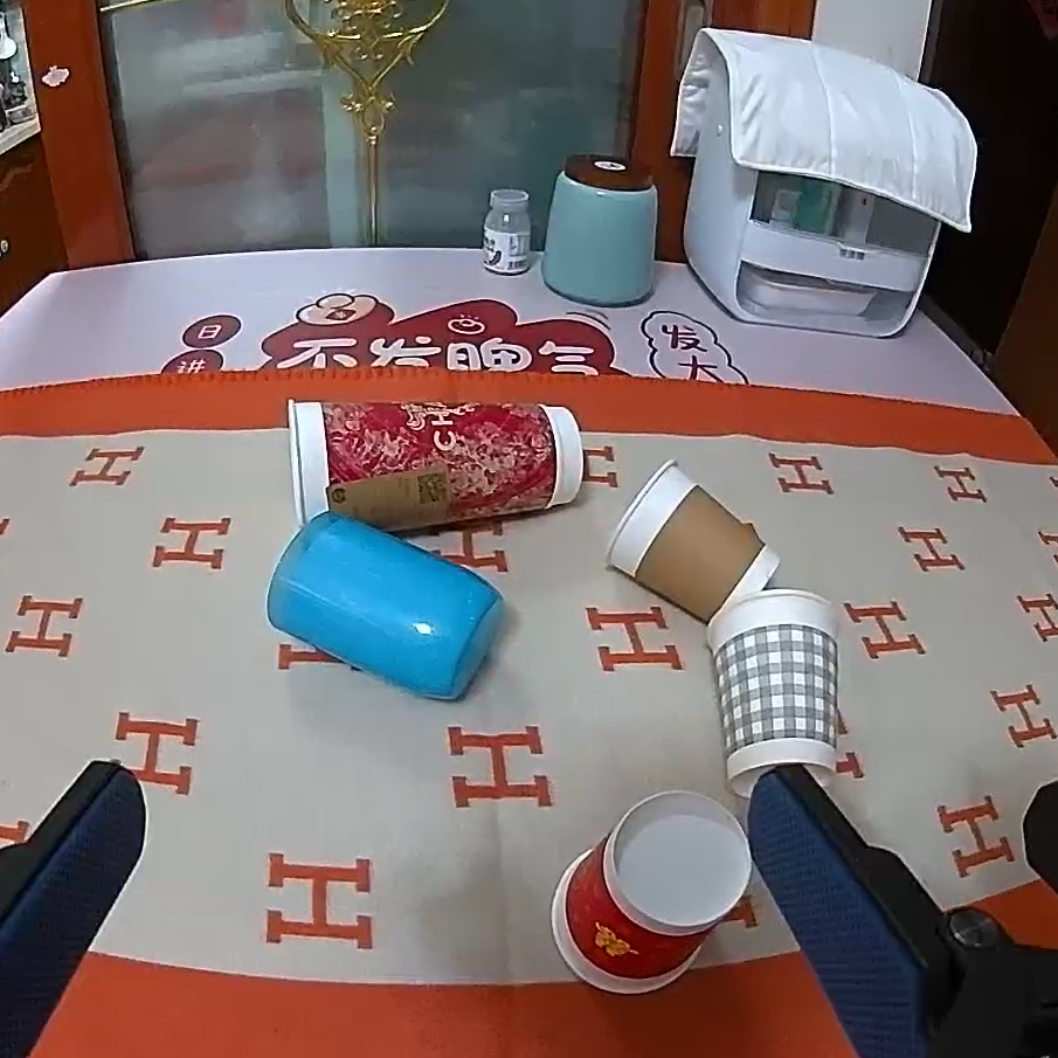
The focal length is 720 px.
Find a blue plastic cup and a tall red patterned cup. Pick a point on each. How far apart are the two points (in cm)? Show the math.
Blue plastic cup: pixel (354, 589), depth ≈ 34.7 cm
Tall red patterned cup: pixel (380, 463), depth ≈ 39.6 cm
Gap across the image ≈ 6.9 cm
Depth gap = 39.6 - 34.7 = 4.9 cm
Straight-line distance = √(gap across the image² + depth gap²) = √(6.9² + 4.9²) = 8.5 cm
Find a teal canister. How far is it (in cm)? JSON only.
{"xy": [601, 230], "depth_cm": 62.5}
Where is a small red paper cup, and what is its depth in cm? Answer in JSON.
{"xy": [633, 911], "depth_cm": 22.4}
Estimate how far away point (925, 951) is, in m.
0.062
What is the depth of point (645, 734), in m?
0.355
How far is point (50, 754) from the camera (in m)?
0.337
